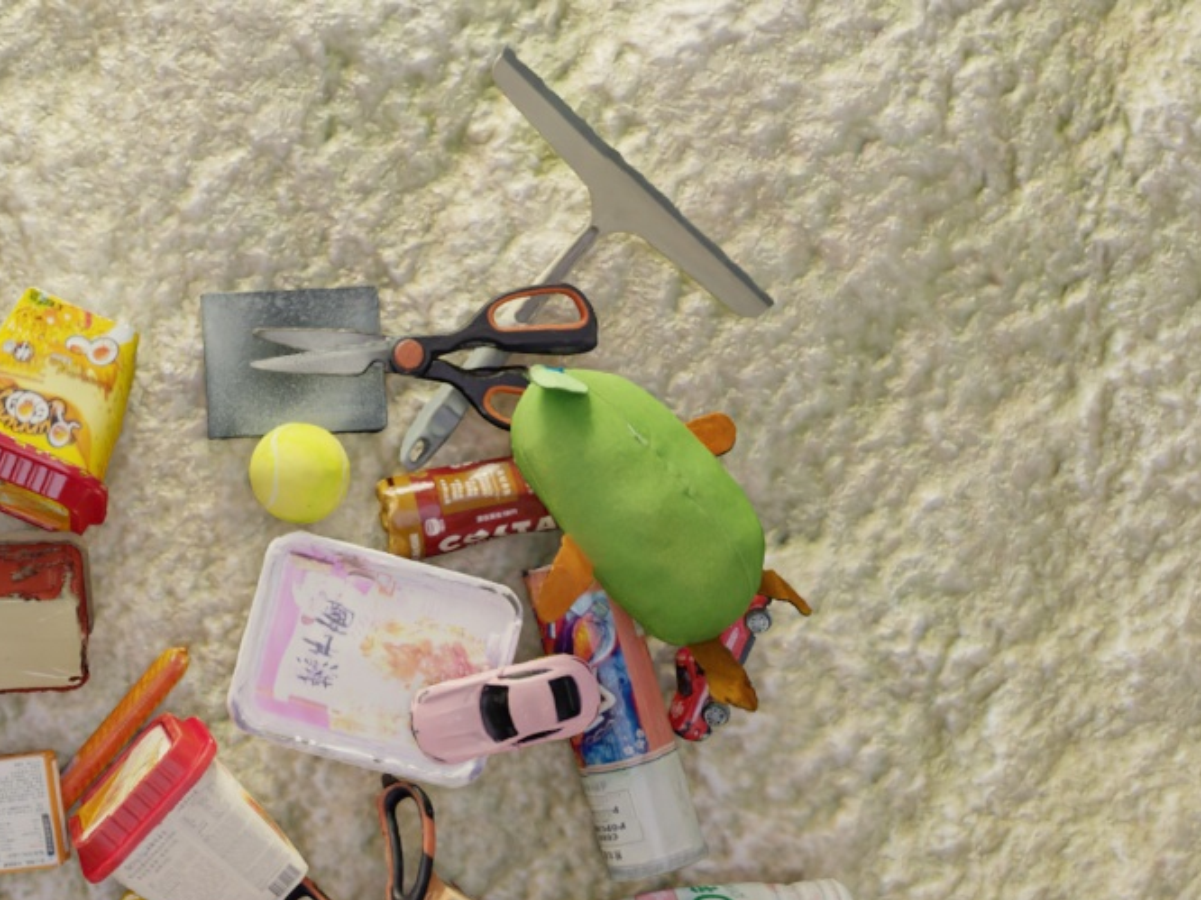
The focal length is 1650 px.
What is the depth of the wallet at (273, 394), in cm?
109.9
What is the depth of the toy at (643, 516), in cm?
103.2
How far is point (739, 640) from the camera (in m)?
1.09
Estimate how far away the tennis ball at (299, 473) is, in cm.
107.8
